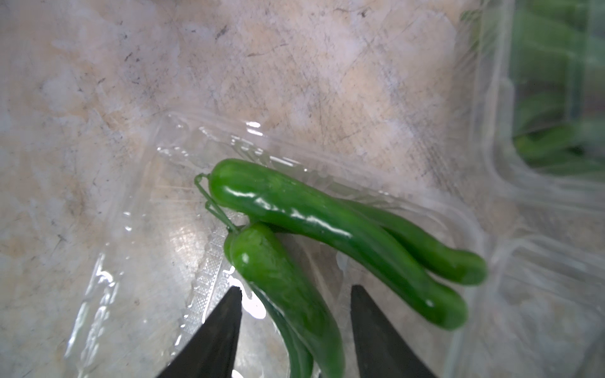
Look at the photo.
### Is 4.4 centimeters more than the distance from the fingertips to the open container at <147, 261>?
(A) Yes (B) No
(B) No

